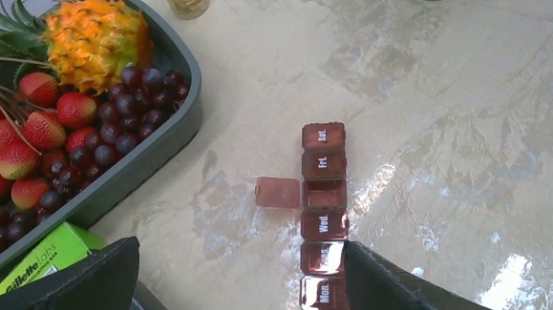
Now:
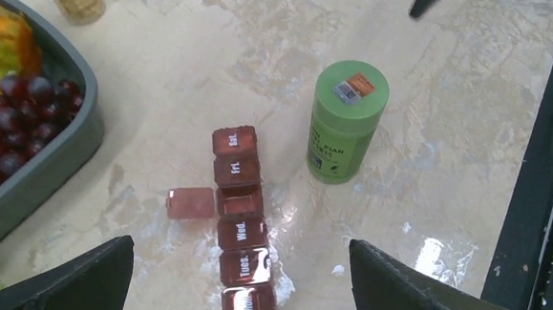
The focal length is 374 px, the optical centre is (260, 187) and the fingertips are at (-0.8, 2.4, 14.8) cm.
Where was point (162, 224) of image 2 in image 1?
[249, 209]
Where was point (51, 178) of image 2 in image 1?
[155, 159]
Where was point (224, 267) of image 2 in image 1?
[304, 256]
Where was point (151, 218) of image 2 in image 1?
[239, 203]
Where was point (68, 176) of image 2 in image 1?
[168, 159]
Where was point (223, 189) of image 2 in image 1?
[309, 182]
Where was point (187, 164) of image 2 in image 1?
[275, 155]
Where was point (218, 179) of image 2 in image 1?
[305, 172]
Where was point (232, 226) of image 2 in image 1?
[315, 218]
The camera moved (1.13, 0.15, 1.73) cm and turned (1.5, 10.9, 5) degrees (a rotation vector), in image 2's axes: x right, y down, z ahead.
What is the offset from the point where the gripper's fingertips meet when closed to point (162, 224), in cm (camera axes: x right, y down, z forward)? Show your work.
In image 1: (249, 209)
Lens distortion: small
Corrected for the turn = (249, 209) rotated by (-1.5, -10.9, -5) degrees = (179, 224)
Parallax in x = 179 − 162 = 17 px
Pixels from centre = 179 − 260 = -81 px
Depth = (focal length × move right − pixels from centre × move ahead) ÷ parallax = (374 × 1.13 − (-81) × 1.73) ÷ 17 = (422.62 − (-140.13)) ÷ 17 = 562.75 ÷ 17 = 33.1 cm
Right of the camera = (x − centre x) × depth ÷ focal length = (162 − 260) × 33.1 ÷ 374 = -8.7 cm
Down from the camera = (y − centre y) × depth ÷ focal length = (224 − 187) × 33.1 ÷ 374 = 3.3 cm
Offset = (right, down, depth) − fingertips = (-8.7, 3.3, 33.1) − (-0.8, 2.4, 14.8) = (-7.9, 0.9, 18.3) cm
Between the fingers? no
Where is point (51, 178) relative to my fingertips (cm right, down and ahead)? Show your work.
In image 1: (155, 159)
Lens distortion: small, but there's too little parallax to triangulate reliably
Estimated depth ≈ 32.5 cm
Right of the camera ≈ -18.4 cm
Down from the camera ≈ -0.7 cm
Offset = (right, down, depth) − fingertips = (-18.4, -0.7, 32.5) − (-0.8, 2.4, 14.8) = (-17.6, -3.1, 17.7) cm
Between the fingers? no
